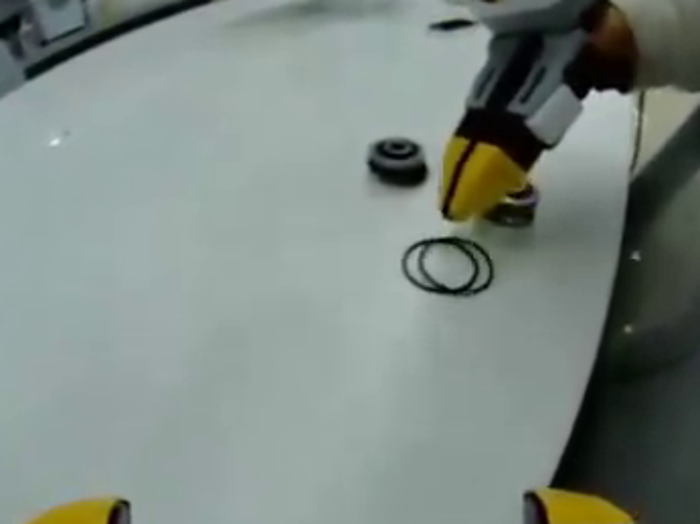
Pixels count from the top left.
Where along the depth axis is the spot at pixel <324, 429>, counting from the camera?
[A] 65 centimeters [B] 9 centimeters [C] 17 centimeters [D] 34 centimeters
[C]
the spot at pixel <314, 177> or the spot at pixel <565, 92> nearer to camera
[A] the spot at pixel <565, 92> [B] the spot at pixel <314, 177>
[A]
Is the spot at pixel <401, 217> further away from the camera than the spot at pixel <177, 427>?
[A] No [B] Yes
[B]
From where the camera sits, does the spot at pixel <112, 440> lie nearer than the spot at pixel <656, 251>?
[A] Yes [B] No
[A]
Straight-line distance, the spot at pixel <565, 92> to the spot at pixel <314, 177>?
[A] 19 centimeters [B] 12 centimeters
[A]
Can you measure the spot at pixel <177, 427> to the spot at pixel <656, 251>?
[A] 23 centimeters [B] 34 centimeters
[B]
